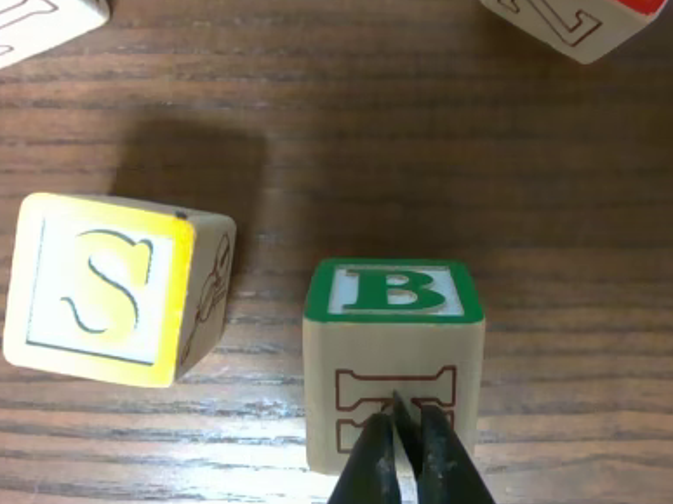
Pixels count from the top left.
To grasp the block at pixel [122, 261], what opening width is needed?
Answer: around 39mm
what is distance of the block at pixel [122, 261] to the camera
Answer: around 95mm
